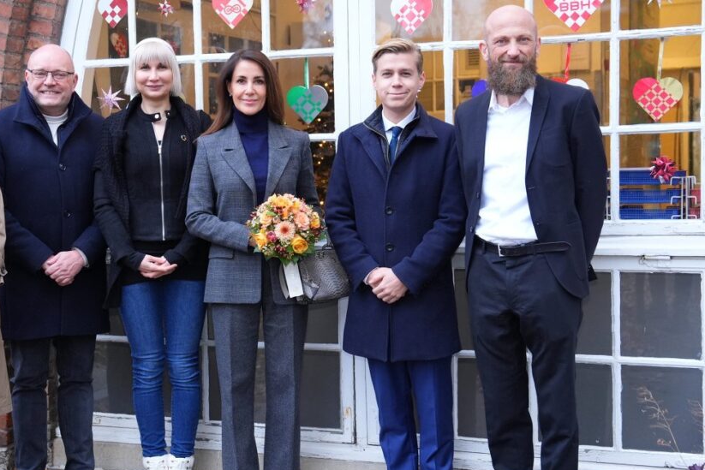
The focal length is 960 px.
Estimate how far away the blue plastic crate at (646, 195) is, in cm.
451.6
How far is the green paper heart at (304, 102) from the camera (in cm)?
498.8
